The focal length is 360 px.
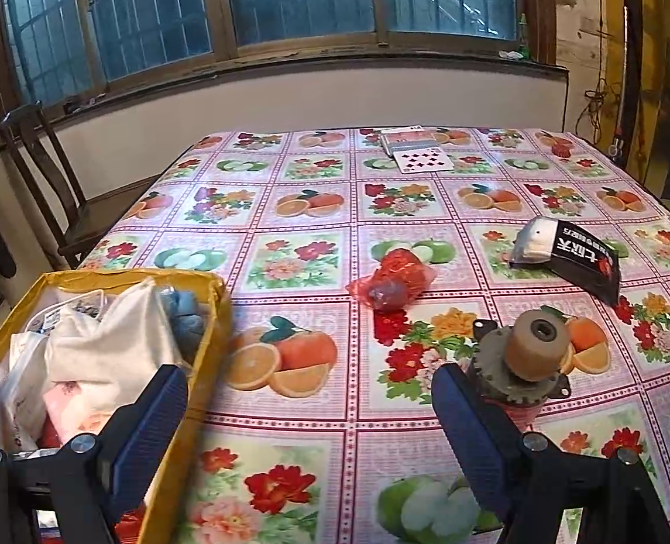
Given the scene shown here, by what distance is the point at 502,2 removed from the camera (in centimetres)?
114.1

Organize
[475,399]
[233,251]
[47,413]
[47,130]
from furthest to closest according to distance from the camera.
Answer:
[47,130] → [233,251] → [47,413] → [475,399]

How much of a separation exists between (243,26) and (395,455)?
1.630 meters

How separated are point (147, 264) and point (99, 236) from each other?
887 millimetres

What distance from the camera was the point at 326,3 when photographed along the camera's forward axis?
1214 millimetres

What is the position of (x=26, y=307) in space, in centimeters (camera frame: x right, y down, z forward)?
(-31.9, 3.8, 27.3)

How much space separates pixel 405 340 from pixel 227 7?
1502 millimetres

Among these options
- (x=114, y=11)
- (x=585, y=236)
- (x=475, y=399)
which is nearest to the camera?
(x=475, y=399)

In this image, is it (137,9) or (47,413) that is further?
(137,9)

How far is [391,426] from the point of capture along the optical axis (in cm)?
22.6

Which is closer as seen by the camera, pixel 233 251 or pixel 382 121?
pixel 233 251

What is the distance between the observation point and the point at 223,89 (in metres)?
1.253

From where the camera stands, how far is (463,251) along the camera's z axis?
1.208ft

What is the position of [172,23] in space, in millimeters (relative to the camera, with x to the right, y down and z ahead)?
(-727, -1154, 1249)

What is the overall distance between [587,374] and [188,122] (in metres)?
1.533

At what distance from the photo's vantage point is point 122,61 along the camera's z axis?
4.354 feet

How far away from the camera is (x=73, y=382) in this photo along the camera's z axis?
19.0cm

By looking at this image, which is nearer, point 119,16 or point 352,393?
point 352,393

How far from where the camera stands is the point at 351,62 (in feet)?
3.943

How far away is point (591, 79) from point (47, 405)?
1878mm

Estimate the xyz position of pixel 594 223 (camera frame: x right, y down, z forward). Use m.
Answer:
(0.356, -0.064, 0.397)

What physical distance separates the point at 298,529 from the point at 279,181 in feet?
1.547

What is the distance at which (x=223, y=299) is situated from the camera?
28.7cm
